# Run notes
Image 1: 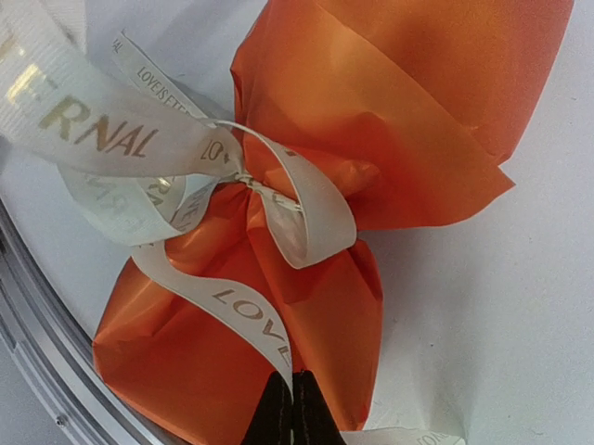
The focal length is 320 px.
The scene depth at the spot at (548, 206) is 16.5 cm.
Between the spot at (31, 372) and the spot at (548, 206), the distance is 43.8 cm.
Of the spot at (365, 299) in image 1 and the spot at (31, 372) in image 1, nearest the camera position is the spot at (365, 299) in image 1.
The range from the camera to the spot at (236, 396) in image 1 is 11.8 cm.
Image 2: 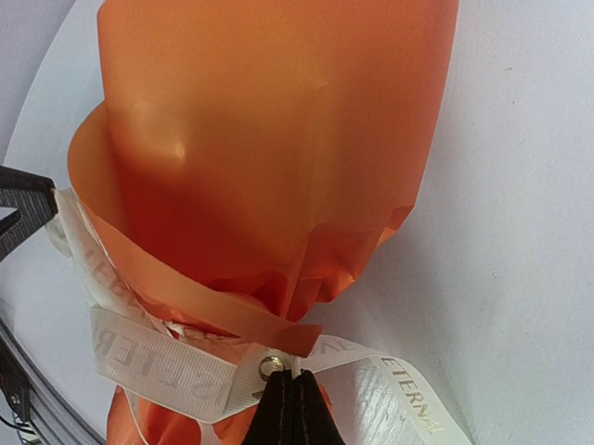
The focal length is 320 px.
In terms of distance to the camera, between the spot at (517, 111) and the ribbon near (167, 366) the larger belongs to the spot at (517, 111).
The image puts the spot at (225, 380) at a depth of 9.5 cm.
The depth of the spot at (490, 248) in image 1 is 17.0 cm.
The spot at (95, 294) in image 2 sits 9.8 cm from the camera.
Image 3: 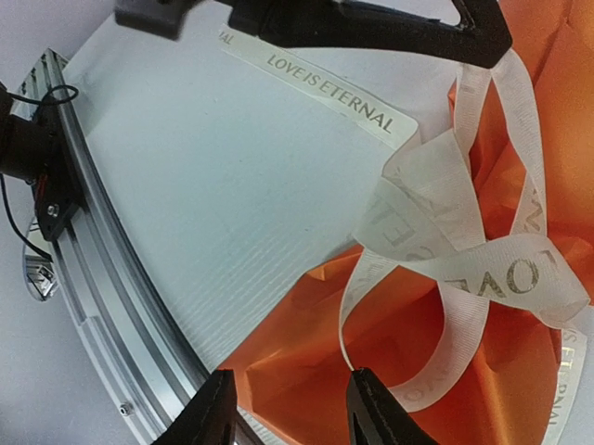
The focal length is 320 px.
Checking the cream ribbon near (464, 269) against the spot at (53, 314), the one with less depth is the cream ribbon near (464, 269).
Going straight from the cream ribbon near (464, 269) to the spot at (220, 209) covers 17.8 cm.
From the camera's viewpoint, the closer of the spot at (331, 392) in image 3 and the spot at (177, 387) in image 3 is the spot at (331, 392) in image 3.
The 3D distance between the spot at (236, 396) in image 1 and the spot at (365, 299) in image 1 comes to 6.6 cm.
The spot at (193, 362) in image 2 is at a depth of 9.5 cm.
